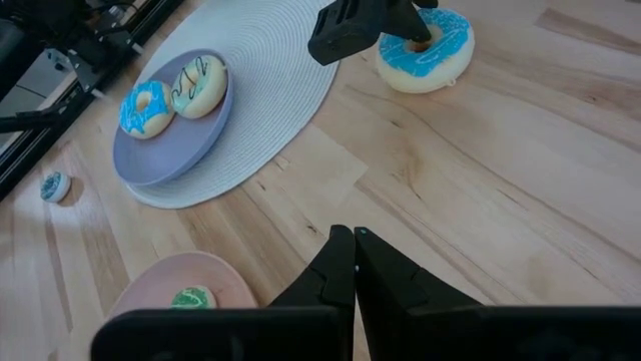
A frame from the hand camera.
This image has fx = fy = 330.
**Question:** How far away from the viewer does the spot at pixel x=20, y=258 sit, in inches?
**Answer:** 18.9 in

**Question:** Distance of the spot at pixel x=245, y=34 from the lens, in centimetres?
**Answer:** 44.8 cm

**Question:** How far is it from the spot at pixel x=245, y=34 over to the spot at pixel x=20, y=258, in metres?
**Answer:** 0.469 m

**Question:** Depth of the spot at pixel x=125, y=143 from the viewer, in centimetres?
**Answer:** 44.4 cm

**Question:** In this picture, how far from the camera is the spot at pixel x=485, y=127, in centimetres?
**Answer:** 25.3 cm

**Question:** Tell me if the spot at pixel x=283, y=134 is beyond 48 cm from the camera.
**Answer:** no

